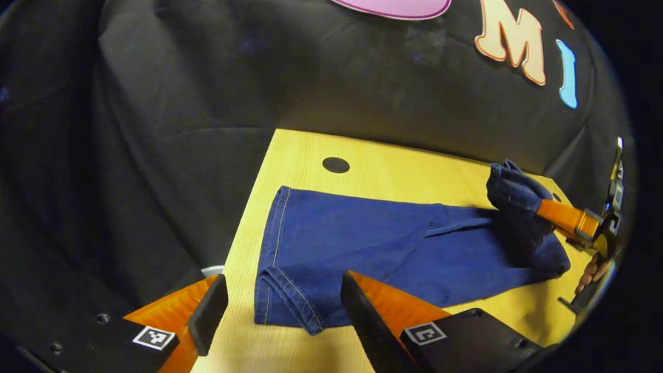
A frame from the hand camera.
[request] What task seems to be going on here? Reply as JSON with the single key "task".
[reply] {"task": "folding or arranging a garment"}
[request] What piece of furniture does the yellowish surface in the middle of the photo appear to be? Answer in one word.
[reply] Table
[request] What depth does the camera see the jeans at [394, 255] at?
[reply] 0.293 metres
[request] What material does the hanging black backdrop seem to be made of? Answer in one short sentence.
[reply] It seems to be made of fabric.
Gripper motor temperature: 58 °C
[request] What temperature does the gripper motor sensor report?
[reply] 58 °C
